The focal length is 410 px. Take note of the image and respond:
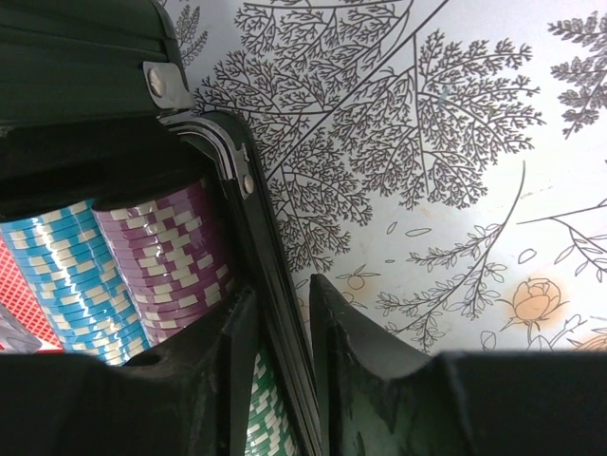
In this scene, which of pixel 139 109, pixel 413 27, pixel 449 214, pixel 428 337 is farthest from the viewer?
pixel 428 337

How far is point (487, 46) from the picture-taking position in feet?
0.413

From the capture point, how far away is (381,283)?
168 mm

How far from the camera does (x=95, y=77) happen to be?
0.070 meters

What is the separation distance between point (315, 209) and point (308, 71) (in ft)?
0.164

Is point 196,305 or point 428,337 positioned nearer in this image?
point 196,305

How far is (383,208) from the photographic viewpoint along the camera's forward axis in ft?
0.505

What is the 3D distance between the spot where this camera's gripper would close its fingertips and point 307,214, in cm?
2.9

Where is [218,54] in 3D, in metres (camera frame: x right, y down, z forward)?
(-0.030, -0.060, 0.141)

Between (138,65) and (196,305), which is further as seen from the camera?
(196,305)

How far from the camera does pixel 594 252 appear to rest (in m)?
0.146

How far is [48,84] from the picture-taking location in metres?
0.061

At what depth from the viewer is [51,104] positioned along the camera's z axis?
61mm

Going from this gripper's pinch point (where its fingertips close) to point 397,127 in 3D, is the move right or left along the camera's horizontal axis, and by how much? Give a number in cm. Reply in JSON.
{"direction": "right", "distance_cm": 3.9}

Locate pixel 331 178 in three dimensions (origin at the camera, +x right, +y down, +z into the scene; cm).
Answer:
(1.0, -1.8, 15.3)

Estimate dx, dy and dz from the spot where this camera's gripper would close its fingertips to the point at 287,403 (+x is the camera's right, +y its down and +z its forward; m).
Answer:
(0.001, 0.050, 0.013)

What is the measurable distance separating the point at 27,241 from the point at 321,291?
0.321 ft

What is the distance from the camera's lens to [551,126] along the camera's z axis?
132mm

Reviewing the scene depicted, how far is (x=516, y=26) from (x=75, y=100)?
121 mm

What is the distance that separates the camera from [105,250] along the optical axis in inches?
5.52

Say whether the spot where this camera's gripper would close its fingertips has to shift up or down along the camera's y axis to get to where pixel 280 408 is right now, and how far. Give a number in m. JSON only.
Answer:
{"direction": "down", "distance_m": 0.053}

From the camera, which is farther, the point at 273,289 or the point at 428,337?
the point at 428,337

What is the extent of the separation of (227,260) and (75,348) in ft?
0.231

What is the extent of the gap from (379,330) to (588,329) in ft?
0.371

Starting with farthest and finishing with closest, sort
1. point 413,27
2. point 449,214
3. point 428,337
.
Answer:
point 428,337 > point 449,214 > point 413,27

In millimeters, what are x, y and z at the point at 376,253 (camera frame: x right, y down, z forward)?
(28, 10, 162)
